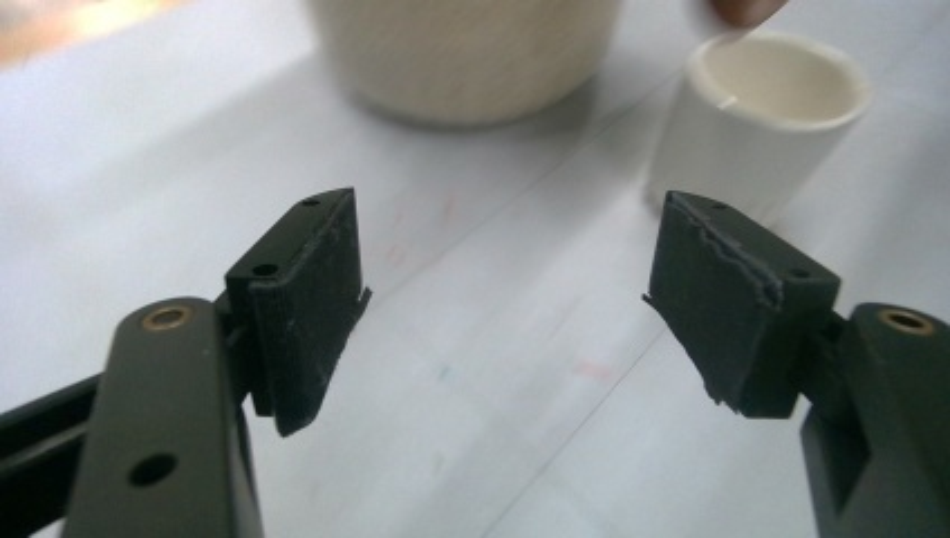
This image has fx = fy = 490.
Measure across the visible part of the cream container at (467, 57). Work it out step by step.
Actual span ≈ 14.2 cm
Opposite edges: (328, 63), (599, 63)
Span in pixels = 599 − 328 = 271 px
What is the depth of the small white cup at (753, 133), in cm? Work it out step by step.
Actual span ≈ 5.8 cm
Opposite edges: (674, 105), (824, 159)
Span in pixels = √((824 − 674)² + (159 − 105)²) = 159 px
Distance = focal length × actual span / span in pixels = 490 × 5.8 / 159 = 17.9 cm
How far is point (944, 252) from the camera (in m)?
0.221
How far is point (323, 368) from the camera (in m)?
0.092
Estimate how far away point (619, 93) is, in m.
0.287
